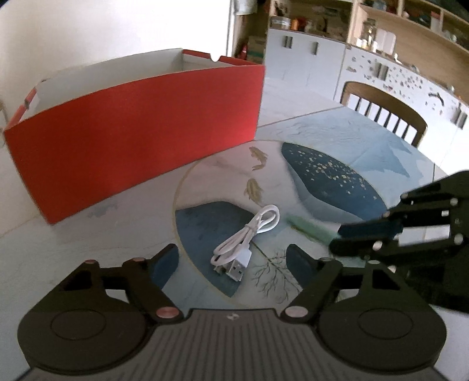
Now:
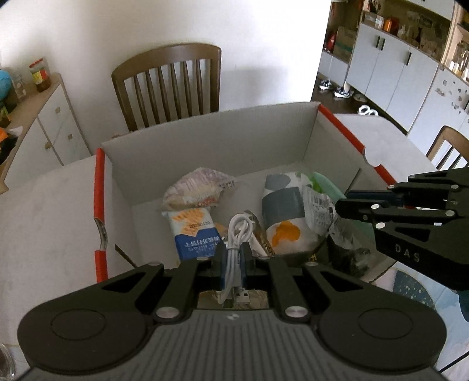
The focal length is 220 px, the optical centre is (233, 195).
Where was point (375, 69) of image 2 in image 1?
[286, 67]
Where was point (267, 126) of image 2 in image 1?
[144, 68]
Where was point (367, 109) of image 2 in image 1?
hidden
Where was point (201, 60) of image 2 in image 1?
hidden
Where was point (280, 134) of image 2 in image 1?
[156, 74]
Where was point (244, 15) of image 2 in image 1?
[152, 32]
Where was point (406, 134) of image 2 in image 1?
hidden
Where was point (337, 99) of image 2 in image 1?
hidden
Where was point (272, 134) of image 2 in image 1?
[150, 74]
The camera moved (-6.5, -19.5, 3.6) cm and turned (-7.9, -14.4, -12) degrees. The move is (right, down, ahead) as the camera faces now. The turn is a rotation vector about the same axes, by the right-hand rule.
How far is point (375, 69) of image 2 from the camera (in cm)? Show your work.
Match in image 1: (286, 67)
Lens distortion: too large to triangulate
Estimated depth ≈ 163.0 cm
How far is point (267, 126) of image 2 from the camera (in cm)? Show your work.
Match in image 1: (144, 68)
Lens distortion: too large to triangulate
Estimated depth ≈ 26.2 cm
